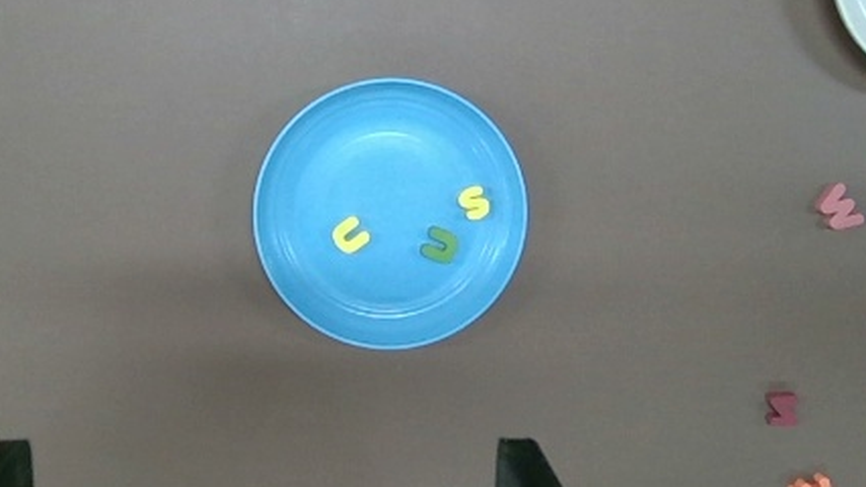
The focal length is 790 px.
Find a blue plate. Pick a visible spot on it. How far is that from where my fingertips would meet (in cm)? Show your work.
Where the fingertips would meet: pixel (267, 456), depth ≈ 16.4 cm
Blue plate: pixel (388, 212), depth ≈ 58.5 cm
Forward = object depth − fingertip depth = 58.5 − 16.4 = 42.1 cm
Right of the fingertips ≈ 6.4 cm
Down from the fingertips ≈ -2.3 cm
Distance = √(forward² + right² + down²) = √(42.1² + 6.4² + (-2.3)²) = 42.6 cm
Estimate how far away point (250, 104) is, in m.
0.584
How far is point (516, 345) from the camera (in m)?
0.598
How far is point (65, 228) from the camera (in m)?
0.592
